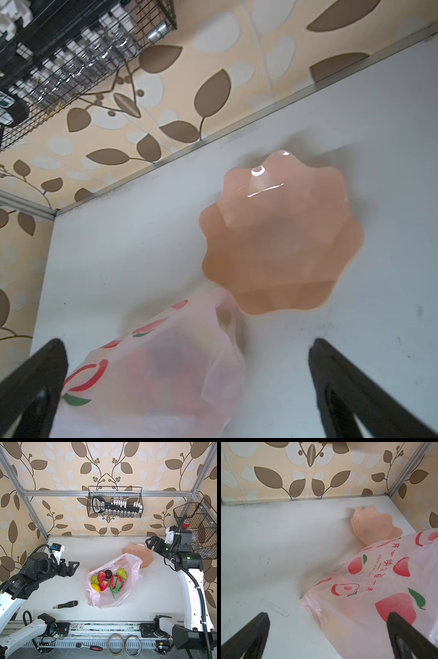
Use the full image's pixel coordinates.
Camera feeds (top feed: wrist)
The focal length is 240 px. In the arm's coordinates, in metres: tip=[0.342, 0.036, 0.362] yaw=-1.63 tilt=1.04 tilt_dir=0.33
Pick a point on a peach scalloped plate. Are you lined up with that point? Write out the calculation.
Peach scalloped plate: at (280, 231)
Where the gripper would land if lowered straight down: (317, 343)
Gap right in the image ≈ -0.021 m
Gap up in the image ≈ 0.167 m
Image right, in the arm's axes = (cos(yaw), sin(yaw)) = (cos(-1.63), sin(-1.63)) = (-0.059, -0.998)
Image up, in the arm's axes = (-sin(yaw), cos(yaw)) = (0.998, -0.059)
Move = gap right · image right + gap up · image up = -0.021 · (-0.059, -0.998) + 0.167 · (0.998, -0.059) = (0.168, 0.011) m
Target = tip + move = (0.342, 0.036) + (0.168, 0.011) = (0.510, 0.047) m
Length of the move = √(0.168² + 0.011²) = 0.168 m
Lined up (within 0.02 m)? 0.168 ≥ 0.02, so no
